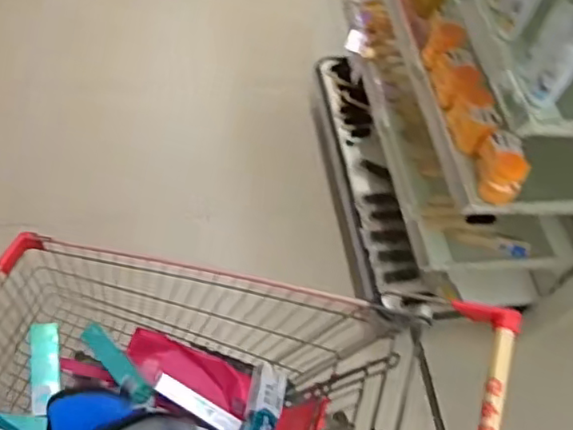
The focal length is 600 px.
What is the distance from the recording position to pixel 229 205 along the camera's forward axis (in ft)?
6.49

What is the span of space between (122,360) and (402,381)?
545 millimetres

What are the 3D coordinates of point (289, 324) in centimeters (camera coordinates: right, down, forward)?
(0.2, 19.0, 105.4)

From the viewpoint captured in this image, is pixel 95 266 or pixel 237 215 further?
pixel 237 215

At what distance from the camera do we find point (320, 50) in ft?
7.34

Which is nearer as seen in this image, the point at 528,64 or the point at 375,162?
the point at 528,64

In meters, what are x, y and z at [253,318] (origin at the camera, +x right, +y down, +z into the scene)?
(-0.062, 0.186, 1.080)

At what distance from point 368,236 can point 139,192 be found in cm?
81.4

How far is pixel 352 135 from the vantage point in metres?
1.92

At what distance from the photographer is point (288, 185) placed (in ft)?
6.60

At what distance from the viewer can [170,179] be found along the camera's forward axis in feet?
6.68

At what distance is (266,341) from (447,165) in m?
0.55

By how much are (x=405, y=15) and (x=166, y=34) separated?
1138mm

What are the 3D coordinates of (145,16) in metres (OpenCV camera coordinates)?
(-0.561, -0.782, 2.339)

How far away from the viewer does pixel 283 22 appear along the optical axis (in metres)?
2.32

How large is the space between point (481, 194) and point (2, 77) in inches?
69.31

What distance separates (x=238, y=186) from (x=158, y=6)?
0.88 meters

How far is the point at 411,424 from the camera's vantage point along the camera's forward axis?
1.55 m

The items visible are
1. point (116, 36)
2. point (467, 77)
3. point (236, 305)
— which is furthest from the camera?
point (116, 36)

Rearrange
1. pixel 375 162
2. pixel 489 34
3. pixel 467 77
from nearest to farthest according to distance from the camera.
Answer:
1. pixel 489 34
2. pixel 467 77
3. pixel 375 162

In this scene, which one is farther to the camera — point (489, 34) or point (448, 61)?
point (448, 61)

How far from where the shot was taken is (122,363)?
1.12 metres

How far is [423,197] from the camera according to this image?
1.58 meters
